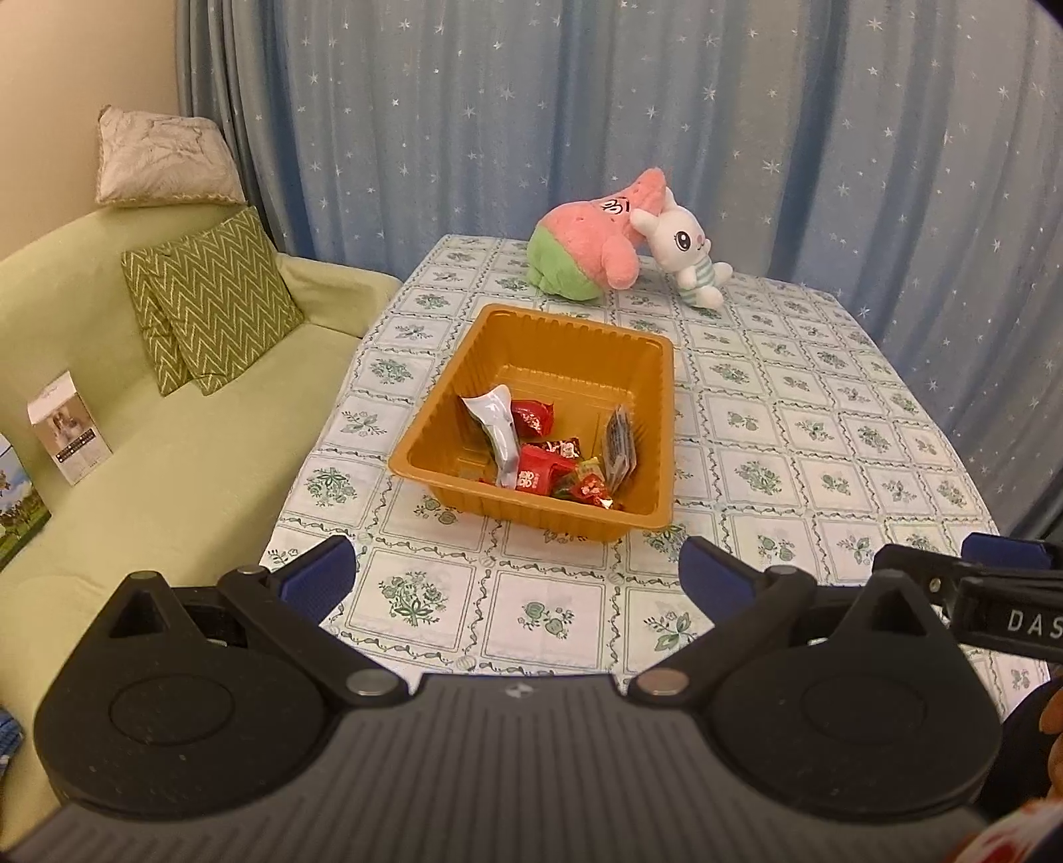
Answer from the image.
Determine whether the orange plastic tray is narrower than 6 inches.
No
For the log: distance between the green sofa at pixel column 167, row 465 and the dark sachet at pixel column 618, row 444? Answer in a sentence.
The straight-line distance between the green sofa and the dark sachet is 35.5 inches.
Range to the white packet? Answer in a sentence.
In camera coordinates, the white packet has a depth of 17.3 inches.
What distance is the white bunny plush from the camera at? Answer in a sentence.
The range from the camera to the white bunny plush is 25.6 inches.
